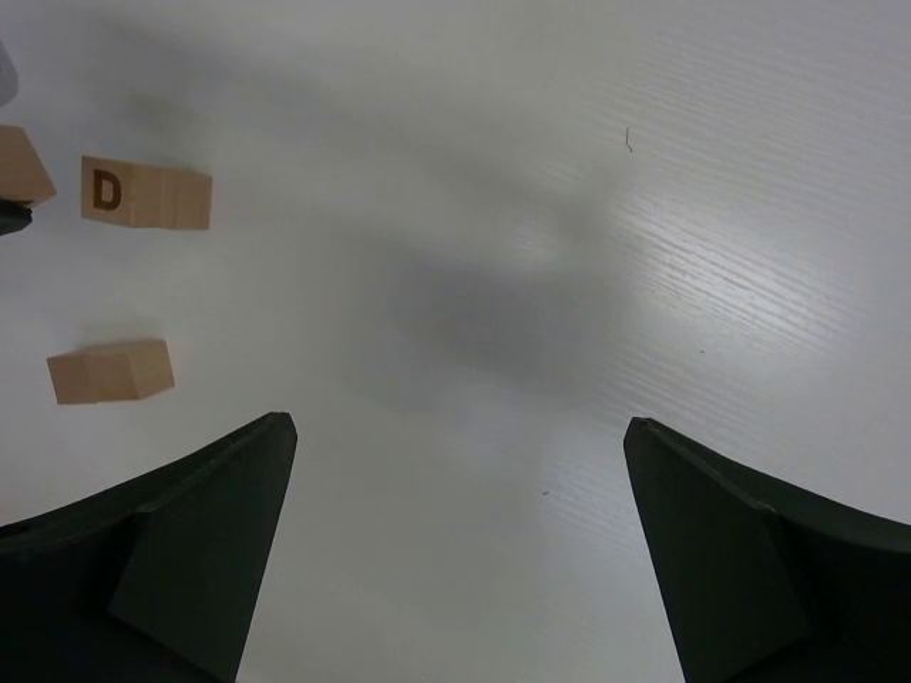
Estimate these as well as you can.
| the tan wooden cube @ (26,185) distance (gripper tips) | 0.211m. |
